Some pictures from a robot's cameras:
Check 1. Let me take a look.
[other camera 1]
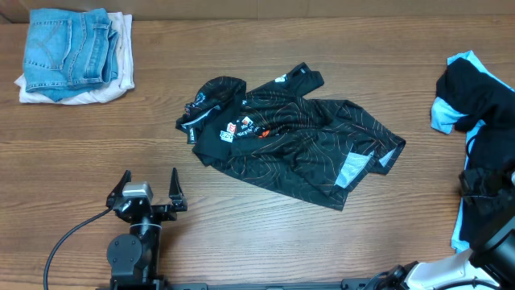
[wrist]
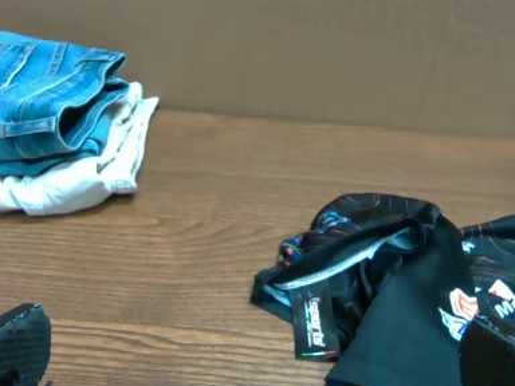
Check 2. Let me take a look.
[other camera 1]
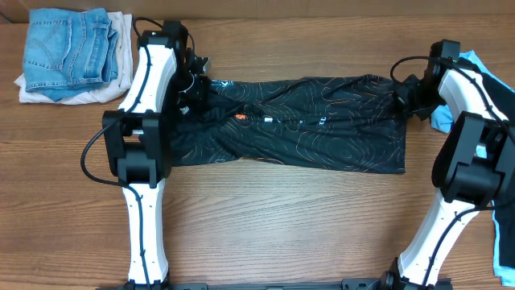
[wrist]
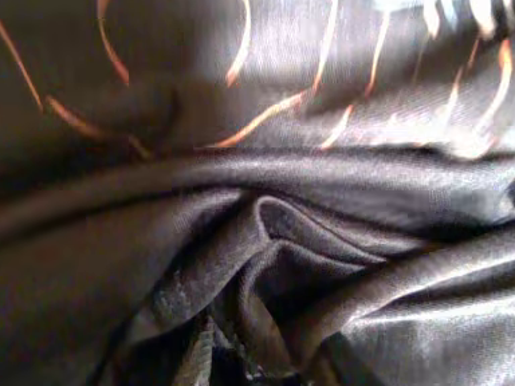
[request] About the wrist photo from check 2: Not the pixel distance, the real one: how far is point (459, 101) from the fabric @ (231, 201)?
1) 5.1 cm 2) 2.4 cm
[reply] 1)
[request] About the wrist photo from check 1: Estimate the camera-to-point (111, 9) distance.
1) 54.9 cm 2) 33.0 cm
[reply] 1)
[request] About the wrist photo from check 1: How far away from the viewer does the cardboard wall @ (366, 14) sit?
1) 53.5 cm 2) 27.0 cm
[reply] 1)
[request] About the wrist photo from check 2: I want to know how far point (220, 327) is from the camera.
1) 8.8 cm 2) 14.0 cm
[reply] 1)
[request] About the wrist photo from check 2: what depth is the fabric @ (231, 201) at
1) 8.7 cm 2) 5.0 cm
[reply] 1)
